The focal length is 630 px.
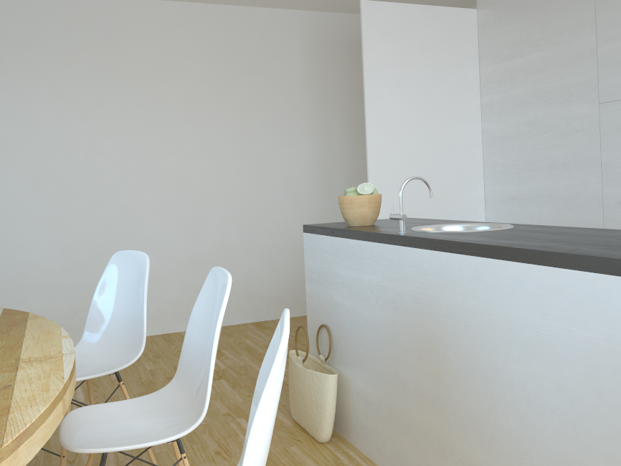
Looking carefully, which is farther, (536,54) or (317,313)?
(536,54)

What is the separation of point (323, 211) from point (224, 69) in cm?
151

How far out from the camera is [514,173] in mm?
4370

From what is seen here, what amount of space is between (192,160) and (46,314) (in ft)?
5.32

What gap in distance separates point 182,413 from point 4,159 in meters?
3.47

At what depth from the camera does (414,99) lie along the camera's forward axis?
4.43m

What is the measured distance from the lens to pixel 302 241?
563 cm

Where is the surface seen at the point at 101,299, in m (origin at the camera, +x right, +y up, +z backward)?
(-0.92, -0.29, -2.82)

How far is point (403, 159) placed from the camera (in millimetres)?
4422

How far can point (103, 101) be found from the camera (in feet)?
16.2

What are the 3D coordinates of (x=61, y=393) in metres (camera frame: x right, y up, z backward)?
(-0.54, -0.35, -1.42)

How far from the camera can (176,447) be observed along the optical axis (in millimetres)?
2116

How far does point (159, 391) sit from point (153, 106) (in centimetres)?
340

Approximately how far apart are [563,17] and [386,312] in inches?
97.9

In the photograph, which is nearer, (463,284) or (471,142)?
(463,284)

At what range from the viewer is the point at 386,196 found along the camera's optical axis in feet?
14.4

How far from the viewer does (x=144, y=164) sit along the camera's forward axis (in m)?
5.09

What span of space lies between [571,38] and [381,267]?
228 centimetres

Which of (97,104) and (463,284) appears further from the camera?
(97,104)

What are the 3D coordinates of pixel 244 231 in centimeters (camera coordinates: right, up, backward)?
(-56, 1, -542)

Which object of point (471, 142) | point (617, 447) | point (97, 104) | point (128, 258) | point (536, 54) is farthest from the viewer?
point (97, 104)

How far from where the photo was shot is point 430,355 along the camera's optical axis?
219cm

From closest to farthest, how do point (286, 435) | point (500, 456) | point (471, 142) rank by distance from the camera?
point (500, 456)
point (286, 435)
point (471, 142)
